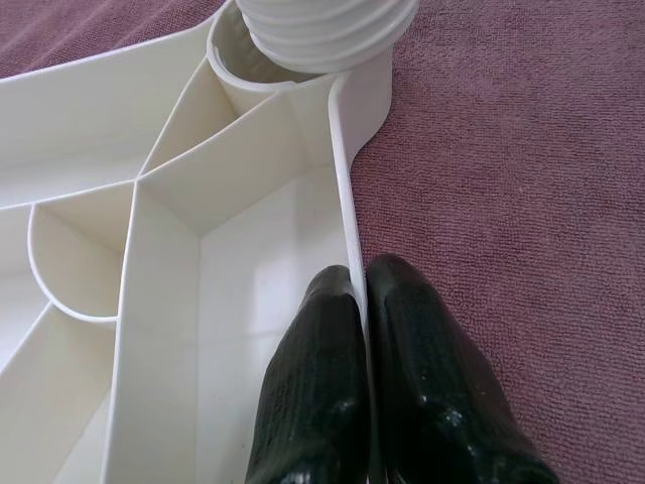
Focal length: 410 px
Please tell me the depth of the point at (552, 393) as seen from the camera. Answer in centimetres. about 9.8 centimetres
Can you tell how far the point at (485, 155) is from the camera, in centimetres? about 13.0 centimetres
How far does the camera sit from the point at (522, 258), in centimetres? about 11.4 centimetres
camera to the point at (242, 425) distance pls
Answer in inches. about 4.6 inches
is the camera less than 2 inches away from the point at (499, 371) nope
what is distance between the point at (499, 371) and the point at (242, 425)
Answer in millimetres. about 71 millimetres
